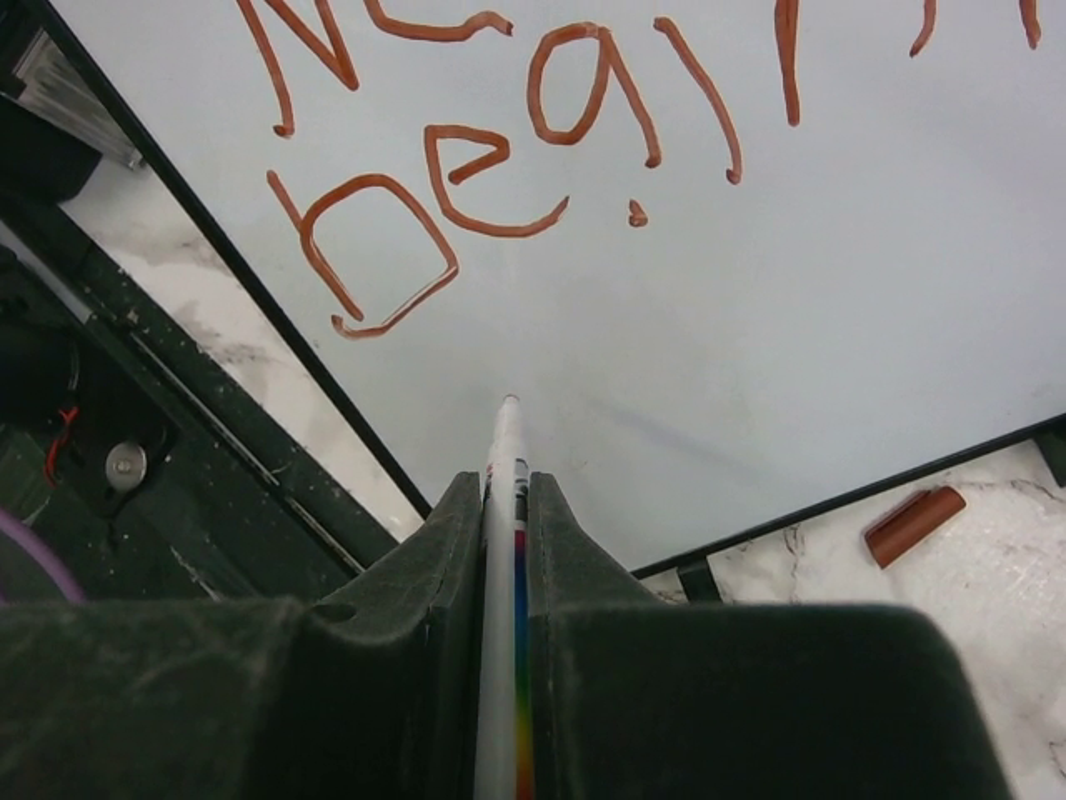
### Suppose a hand passes sideways just in front of the lens, blocking the red marker cap near [913, 524] earlier than the white marker near [503, 500]. From which side, right or left, did it enter?
A) left
B) right
B

### If the white marker near [503, 500] were shoved sideways into the red marker cap near [913, 524], which side of the white marker near [503, 500] would take the hit, left or right, as the camera sees it?
A) left
B) right
B

